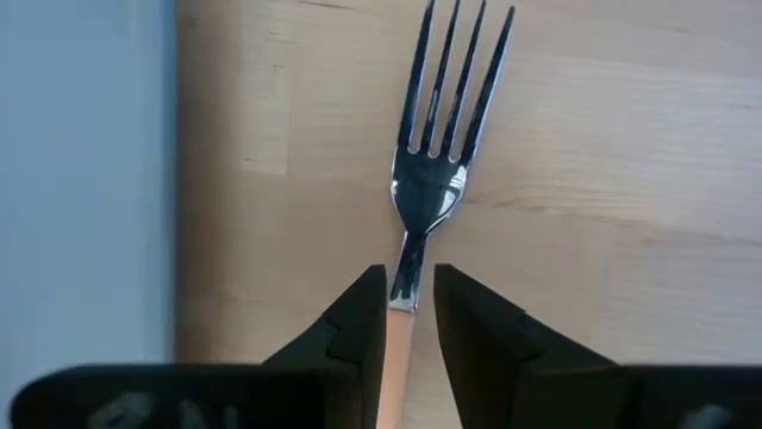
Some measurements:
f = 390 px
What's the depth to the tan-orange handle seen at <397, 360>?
around 12.7 cm
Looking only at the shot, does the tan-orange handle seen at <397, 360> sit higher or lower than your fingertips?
lower
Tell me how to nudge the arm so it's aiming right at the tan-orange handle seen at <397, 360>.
left 0.5 cm and down 3.3 cm
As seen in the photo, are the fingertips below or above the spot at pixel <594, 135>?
below
